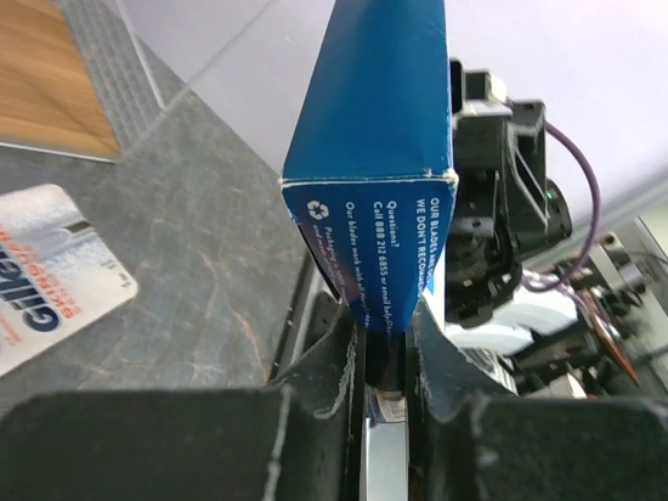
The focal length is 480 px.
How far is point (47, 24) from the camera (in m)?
0.458
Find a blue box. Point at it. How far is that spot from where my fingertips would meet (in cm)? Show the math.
Where the fingertips would meet: at (389, 304), depth ≈ 14.9 cm
Blue box: at (369, 179), depth ≈ 8.3 cm
Forward = object depth - fingertip depth = 8.3 - 14.9 = -6.6 cm
Right of the fingertips ≈ -0.3 cm
Down from the fingertips ≈ -3.0 cm
Total distance = √(forward² + right² + down²) = √((-6.6)² + (-0.3)² + (-3.0)²) = 7.3 cm
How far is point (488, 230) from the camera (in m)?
0.298
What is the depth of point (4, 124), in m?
0.364
